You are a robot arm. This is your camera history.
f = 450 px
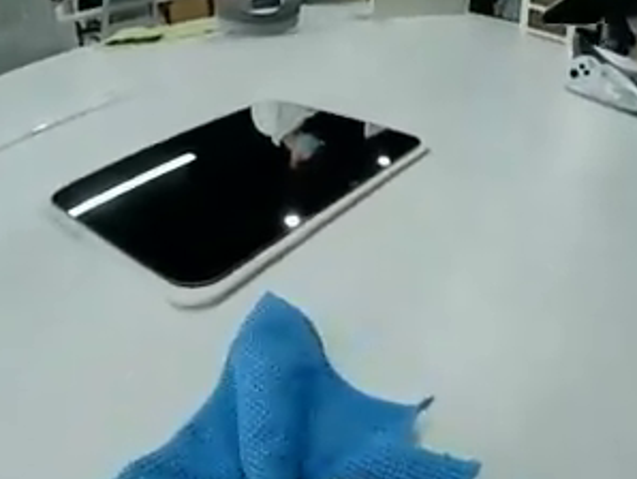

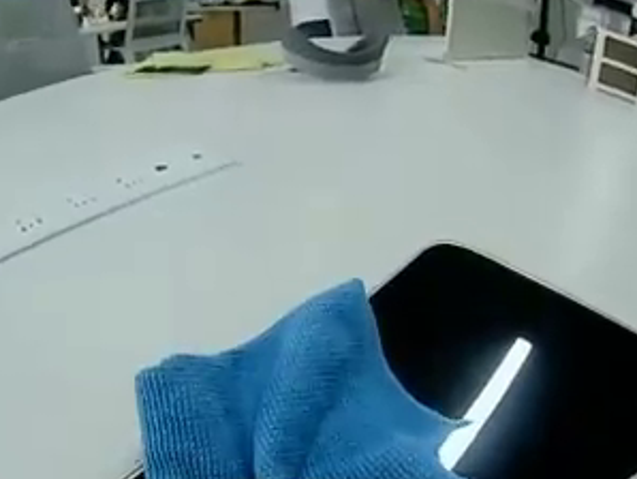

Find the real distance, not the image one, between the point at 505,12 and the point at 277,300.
51.9 in
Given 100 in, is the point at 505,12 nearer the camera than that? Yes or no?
yes
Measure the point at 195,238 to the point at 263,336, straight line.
5.1 in
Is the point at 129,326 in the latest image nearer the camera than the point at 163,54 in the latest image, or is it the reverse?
the point at 129,326 in the latest image
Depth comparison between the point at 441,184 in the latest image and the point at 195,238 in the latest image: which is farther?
the point at 441,184 in the latest image
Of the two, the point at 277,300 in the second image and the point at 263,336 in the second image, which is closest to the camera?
the point at 263,336 in the second image
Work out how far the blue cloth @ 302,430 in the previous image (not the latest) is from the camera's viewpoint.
4.9 in
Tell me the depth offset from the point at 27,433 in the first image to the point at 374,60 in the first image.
18.8 in
